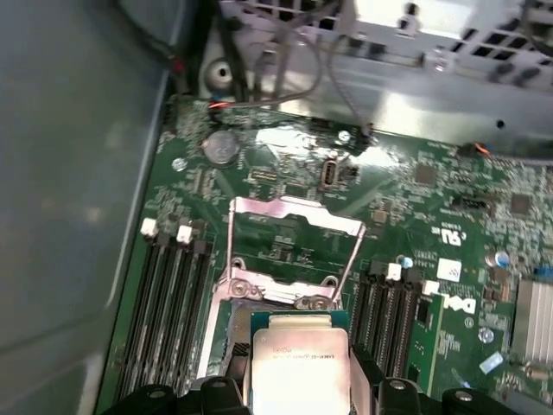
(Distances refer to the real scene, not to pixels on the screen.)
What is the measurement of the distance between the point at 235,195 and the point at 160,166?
49 mm

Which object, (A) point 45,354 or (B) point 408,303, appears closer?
(A) point 45,354

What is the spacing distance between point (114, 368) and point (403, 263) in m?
0.176

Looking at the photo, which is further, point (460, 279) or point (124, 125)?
point (460, 279)

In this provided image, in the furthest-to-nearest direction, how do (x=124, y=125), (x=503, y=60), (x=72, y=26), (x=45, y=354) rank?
(x=503, y=60) → (x=124, y=125) → (x=45, y=354) → (x=72, y=26)

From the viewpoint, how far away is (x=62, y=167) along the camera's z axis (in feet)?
0.433

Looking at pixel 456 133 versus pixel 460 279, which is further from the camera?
pixel 456 133

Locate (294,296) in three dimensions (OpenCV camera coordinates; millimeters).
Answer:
(10, 47, 192)

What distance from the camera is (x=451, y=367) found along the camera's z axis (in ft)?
0.634

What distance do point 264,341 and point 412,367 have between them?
8.6 cm

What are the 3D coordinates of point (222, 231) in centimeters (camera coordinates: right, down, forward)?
(-3.1, 1.1, 20.2)

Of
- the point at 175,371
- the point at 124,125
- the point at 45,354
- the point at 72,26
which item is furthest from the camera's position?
the point at 175,371

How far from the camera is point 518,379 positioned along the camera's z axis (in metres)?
0.192

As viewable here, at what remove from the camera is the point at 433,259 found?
0.653ft

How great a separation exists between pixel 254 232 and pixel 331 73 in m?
0.117

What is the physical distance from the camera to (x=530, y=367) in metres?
0.192

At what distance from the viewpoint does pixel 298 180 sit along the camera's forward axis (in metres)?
0.205

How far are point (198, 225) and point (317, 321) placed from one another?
9.0 centimetres

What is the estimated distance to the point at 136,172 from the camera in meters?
0.195

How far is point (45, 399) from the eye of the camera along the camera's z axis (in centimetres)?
15.1

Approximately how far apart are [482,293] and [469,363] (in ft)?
0.133

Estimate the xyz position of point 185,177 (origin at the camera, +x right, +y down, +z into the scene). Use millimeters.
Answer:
(-54, -21, 206)

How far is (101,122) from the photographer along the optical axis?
15.2 centimetres
